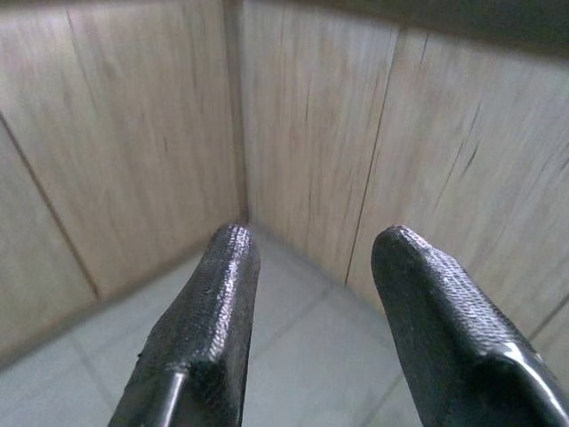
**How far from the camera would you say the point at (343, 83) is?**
70 centimeters

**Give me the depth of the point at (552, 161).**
50 centimeters

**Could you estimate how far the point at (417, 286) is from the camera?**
7 centimeters

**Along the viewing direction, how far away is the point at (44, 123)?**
65 centimeters

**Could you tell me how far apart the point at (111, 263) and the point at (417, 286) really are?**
95 centimeters

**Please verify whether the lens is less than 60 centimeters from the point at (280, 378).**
no

